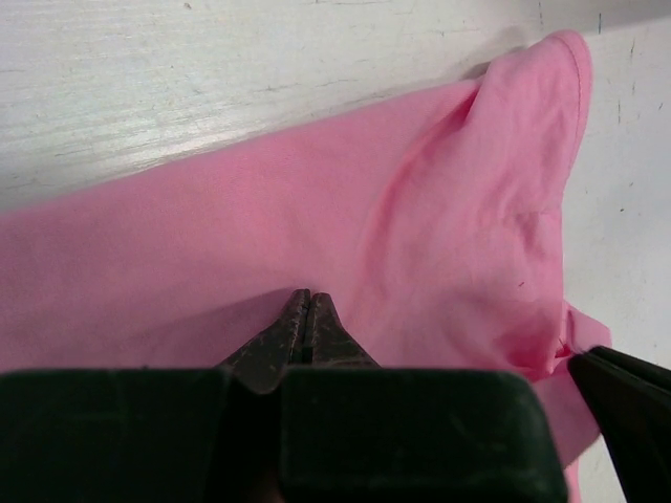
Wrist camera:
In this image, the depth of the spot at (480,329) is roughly 21 cm.
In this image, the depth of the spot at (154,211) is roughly 13 cm.
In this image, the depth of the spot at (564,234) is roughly 26 cm.
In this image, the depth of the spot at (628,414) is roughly 17 cm.
